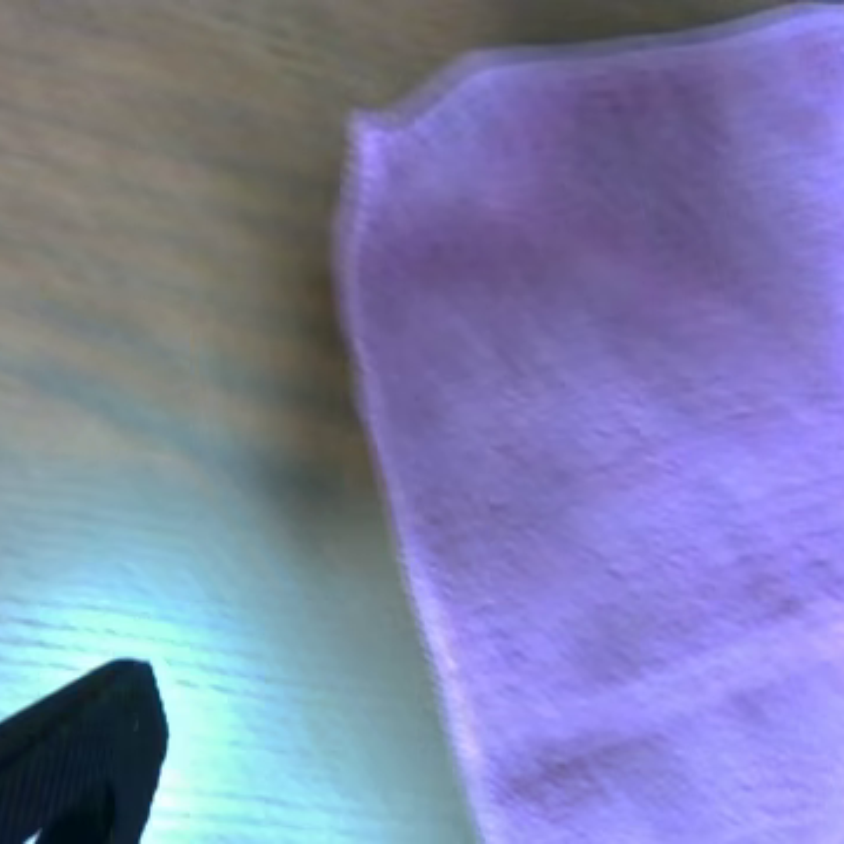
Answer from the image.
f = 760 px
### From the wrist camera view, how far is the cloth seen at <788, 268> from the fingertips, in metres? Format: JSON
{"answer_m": 0.156}

